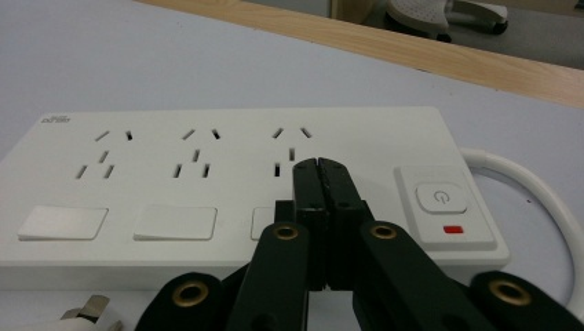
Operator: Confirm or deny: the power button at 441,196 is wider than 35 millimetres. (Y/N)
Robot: N.
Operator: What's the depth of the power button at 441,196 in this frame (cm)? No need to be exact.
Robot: Roughly 12 centimetres.
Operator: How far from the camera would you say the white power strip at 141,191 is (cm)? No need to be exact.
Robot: Roughly 12 centimetres.
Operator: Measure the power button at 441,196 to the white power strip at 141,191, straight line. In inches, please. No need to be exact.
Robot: Roughly 5 inches.
